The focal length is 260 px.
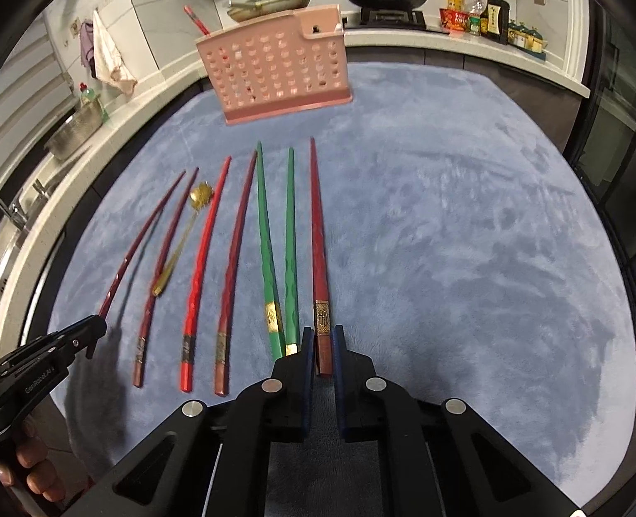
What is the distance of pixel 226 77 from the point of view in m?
0.265

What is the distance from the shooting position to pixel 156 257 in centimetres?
21.1

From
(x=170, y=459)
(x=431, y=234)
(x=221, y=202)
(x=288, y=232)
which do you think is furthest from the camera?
(x=221, y=202)

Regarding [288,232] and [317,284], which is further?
[288,232]

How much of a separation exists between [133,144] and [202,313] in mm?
524

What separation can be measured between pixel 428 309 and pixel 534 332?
0.079 metres

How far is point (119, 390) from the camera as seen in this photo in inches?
5.68

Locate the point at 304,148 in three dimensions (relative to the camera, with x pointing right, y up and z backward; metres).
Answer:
(-0.015, 0.117, -0.255)

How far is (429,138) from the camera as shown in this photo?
235 mm

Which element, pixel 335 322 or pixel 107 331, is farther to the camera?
pixel 107 331

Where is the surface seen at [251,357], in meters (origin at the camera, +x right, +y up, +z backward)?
(-0.041, -0.061, -0.147)

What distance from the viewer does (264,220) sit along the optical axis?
7.98 inches

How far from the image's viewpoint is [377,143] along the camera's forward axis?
239mm

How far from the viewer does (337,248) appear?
179mm

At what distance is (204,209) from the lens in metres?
0.230

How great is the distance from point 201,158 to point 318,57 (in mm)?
195

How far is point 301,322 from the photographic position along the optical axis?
155 millimetres

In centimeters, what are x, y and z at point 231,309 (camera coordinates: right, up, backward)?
(-5.9, -3.4, -16.5)

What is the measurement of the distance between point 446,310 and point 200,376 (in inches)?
6.41

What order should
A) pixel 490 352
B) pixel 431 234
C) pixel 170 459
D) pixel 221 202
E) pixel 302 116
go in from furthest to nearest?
1. pixel 302 116
2. pixel 221 202
3. pixel 431 234
4. pixel 490 352
5. pixel 170 459

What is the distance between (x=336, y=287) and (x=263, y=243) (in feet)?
0.216

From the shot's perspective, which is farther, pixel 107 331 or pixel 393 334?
pixel 107 331

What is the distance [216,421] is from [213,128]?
39.5cm
